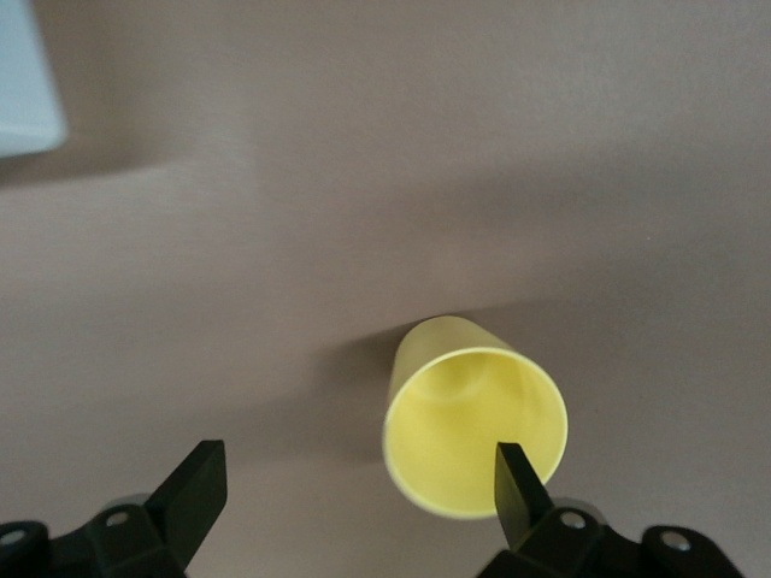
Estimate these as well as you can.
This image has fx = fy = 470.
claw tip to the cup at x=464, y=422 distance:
0.10 metres
